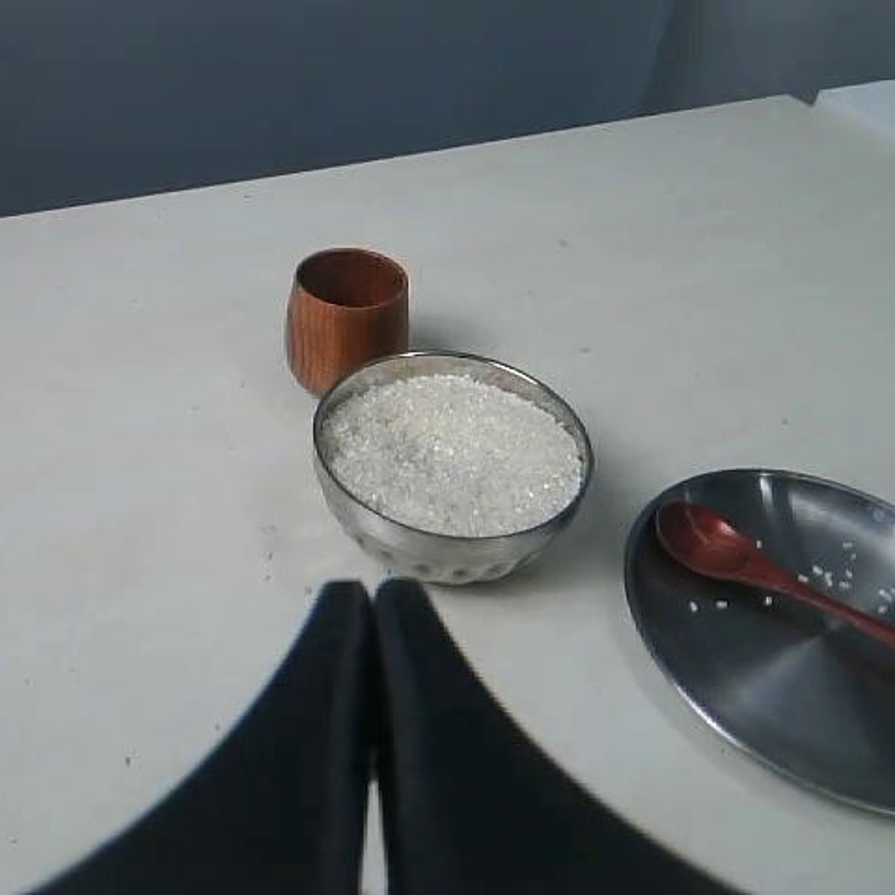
**Which way, and how far, should the hand shift sideways to be centered on the bowl near (420, 554), in cm?**
For the bowl near (420, 554): 2.6 cm to the right.

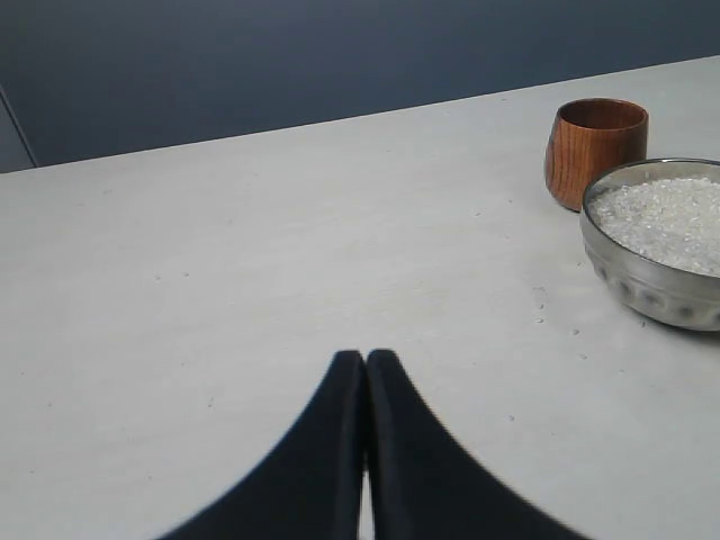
**Which way, and how far, should the hand shift sideways to be centered on the bowl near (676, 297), in cm?**
For the bowl: 17.4 cm to the right.

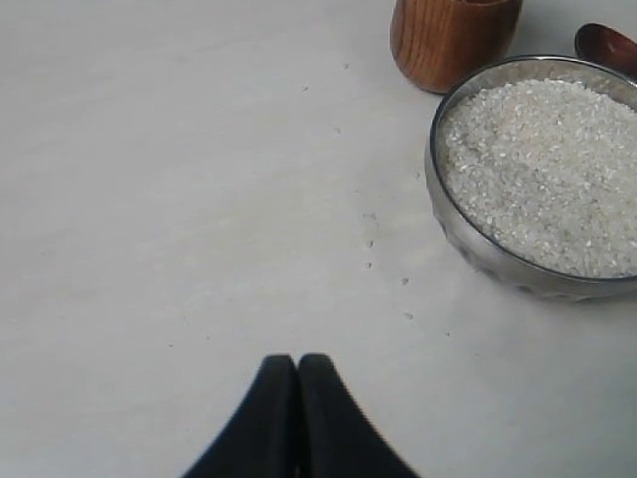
**Which way, and how far, should the hand shift sideways to be centered on the spoon, in cm?**
For the spoon: 22.2 cm to the right.

